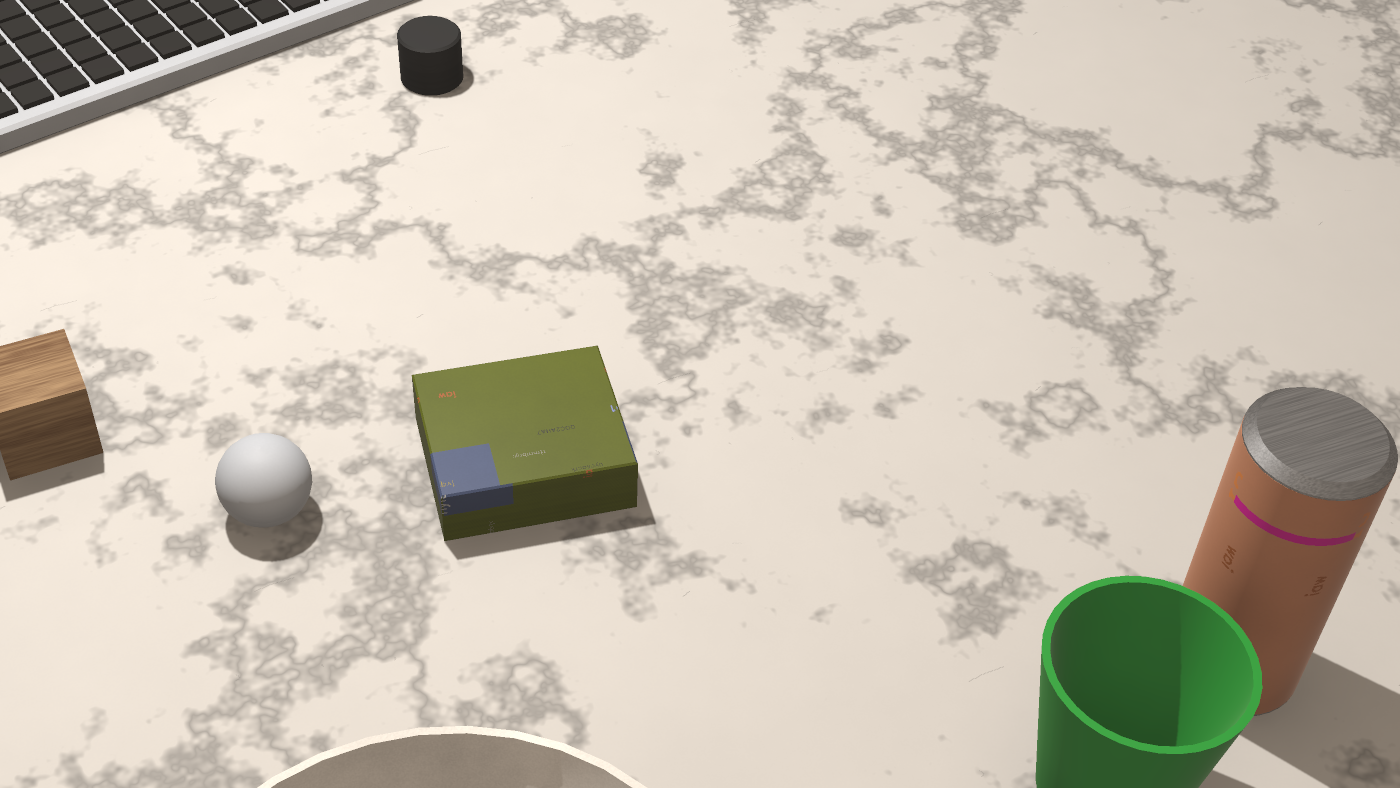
the ball located at (263,480) distance from viewpoint (cm) = 73.5
measured depth of the can located at (1291,523) (cm) = 63.4
est. distance the cylinder located at (430,55) to the cup located at (1140,686) (cm) = 49.2
sensor-to-point at (977,203) distance (cm) = 93.0
the cylinder located at (430,55) depth (cm) = 95.4
the cup located at (1140,686) depth from viewpoint (cm) = 68.8
